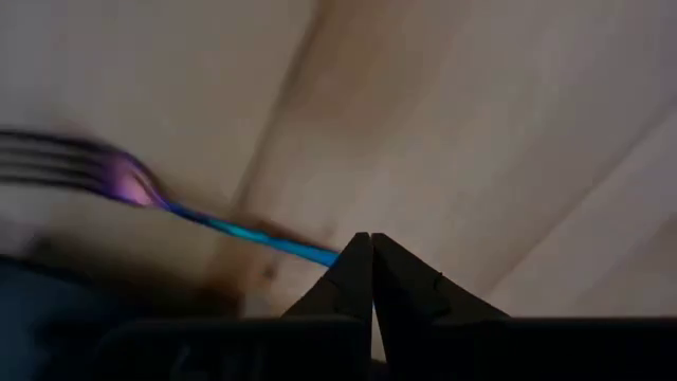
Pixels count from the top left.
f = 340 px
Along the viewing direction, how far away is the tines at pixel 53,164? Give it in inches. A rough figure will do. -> About 5 in
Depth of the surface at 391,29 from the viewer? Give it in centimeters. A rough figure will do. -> About 12 cm
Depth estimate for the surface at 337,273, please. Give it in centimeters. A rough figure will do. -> About 8 cm
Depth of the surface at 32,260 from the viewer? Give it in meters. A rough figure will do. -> About 0.16 m
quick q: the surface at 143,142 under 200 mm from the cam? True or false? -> True
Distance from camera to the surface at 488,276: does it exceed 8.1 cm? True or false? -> True
